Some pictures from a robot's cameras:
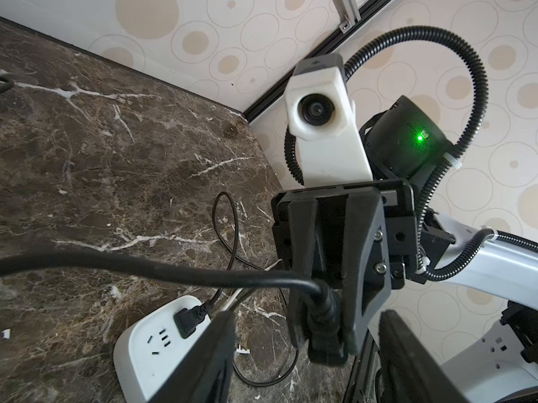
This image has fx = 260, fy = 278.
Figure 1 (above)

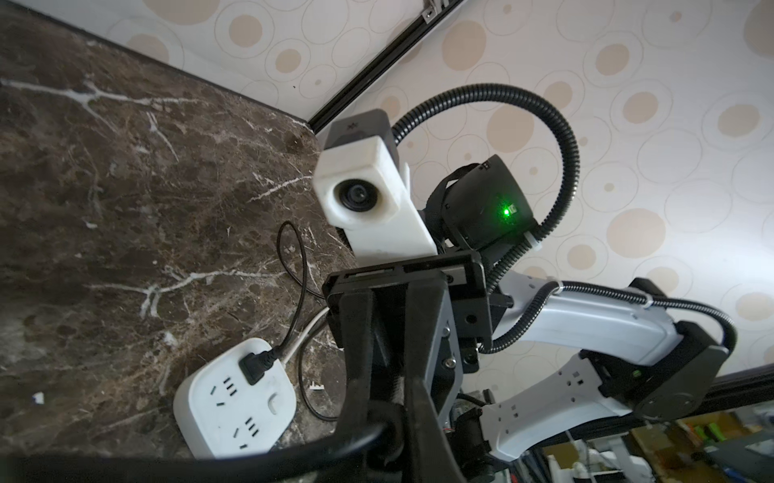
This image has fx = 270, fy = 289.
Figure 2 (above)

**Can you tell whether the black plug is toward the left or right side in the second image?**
left

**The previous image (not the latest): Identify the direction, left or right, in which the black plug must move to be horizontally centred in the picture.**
right

